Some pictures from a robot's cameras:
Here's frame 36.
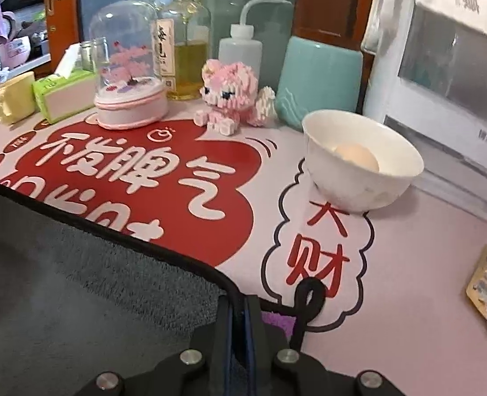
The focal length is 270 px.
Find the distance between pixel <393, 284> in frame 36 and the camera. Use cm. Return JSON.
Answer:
{"estimate_cm": 17.4}
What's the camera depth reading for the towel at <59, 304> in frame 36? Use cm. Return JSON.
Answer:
{"estimate_cm": 12.7}
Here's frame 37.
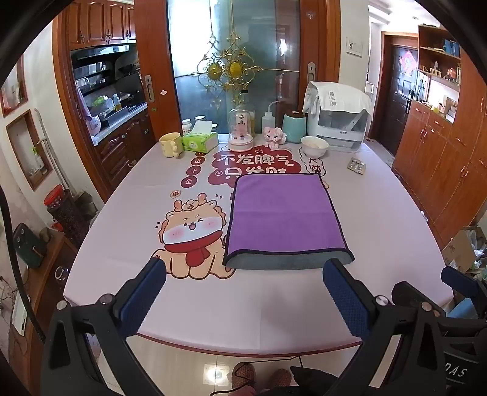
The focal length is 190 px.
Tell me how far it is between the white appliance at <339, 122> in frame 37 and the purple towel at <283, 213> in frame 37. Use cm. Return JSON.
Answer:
{"estimate_cm": 50.1}
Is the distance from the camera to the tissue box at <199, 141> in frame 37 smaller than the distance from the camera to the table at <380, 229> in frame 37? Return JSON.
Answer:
{"estimate": false}
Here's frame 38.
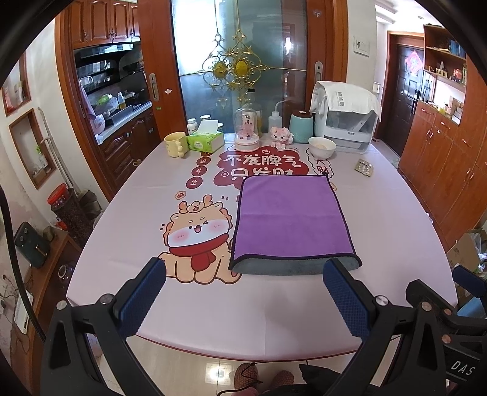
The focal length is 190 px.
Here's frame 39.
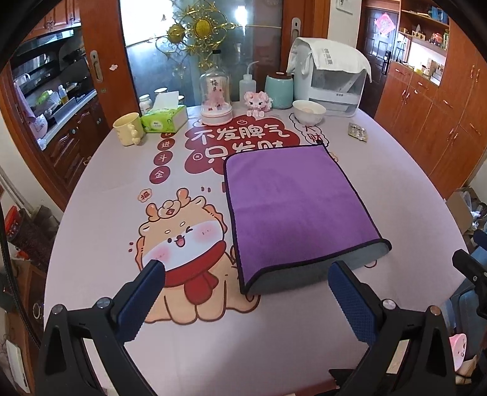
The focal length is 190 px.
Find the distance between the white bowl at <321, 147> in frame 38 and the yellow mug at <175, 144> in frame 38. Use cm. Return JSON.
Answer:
{"estimate_cm": 57.8}
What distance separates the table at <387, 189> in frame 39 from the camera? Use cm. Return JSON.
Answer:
{"estimate_cm": 40.9}
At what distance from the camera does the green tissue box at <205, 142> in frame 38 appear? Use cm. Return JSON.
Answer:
{"estimate_cm": 70.6}
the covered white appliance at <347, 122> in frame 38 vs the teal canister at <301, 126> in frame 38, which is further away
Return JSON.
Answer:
{"estimate": "teal canister"}
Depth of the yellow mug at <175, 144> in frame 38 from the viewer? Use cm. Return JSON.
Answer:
{"estimate_cm": 68.1}
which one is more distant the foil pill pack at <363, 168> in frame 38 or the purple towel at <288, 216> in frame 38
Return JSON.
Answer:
{"estimate": "foil pill pack"}
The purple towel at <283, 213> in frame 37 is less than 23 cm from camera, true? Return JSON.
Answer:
{"estimate": false}
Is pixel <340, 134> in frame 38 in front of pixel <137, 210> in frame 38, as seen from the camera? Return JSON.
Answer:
{"estimate": false}
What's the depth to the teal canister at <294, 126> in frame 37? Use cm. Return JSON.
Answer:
{"estimate_cm": 74.0}
